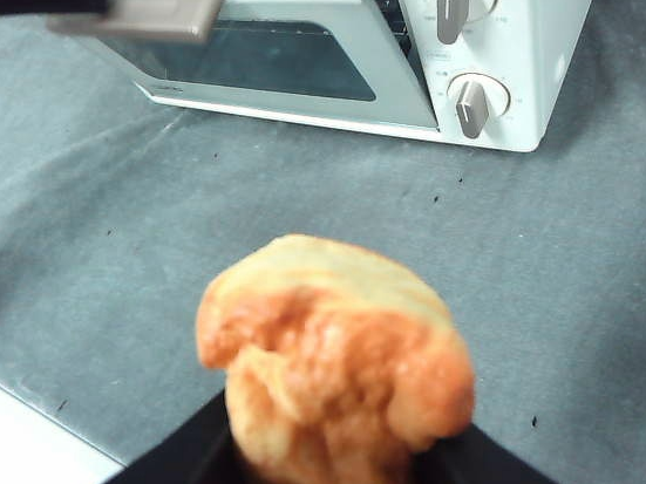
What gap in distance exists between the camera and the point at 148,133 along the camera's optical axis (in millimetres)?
535

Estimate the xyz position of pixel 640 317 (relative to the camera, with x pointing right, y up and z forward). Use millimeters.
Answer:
(180, -43, 299)

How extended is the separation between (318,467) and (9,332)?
490mm

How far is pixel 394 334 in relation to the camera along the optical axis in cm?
7.8

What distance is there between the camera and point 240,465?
8.7 cm

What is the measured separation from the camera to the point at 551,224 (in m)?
0.343

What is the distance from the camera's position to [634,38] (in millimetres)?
383

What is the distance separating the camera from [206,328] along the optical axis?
0.083 meters

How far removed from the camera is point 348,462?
77 millimetres

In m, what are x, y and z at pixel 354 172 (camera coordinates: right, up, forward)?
(0.025, 0.055, 0.420)

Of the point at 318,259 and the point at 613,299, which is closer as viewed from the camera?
the point at 318,259

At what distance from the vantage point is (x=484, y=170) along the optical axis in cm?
37.8

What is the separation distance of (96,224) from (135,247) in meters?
0.061

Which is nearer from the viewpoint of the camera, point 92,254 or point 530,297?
point 530,297

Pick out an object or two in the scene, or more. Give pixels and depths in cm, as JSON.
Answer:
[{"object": "oven", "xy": [503, 81], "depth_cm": 29.5}, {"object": "bread", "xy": [332, 355], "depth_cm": 7.5}]

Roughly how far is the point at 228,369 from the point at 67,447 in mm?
386

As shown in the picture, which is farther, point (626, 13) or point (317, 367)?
point (626, 13)

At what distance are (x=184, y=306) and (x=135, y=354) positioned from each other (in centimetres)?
5.3
